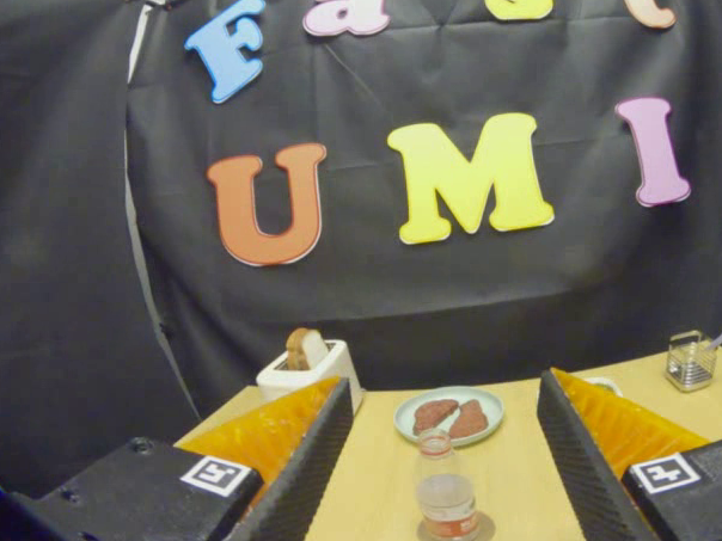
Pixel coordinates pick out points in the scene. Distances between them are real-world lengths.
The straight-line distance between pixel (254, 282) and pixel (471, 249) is 53.4 centimeters.
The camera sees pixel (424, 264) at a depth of 86.1 centimeters.
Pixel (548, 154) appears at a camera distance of 78.6 centimeters.
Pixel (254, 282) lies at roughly 96.0 centimeters from the camera.
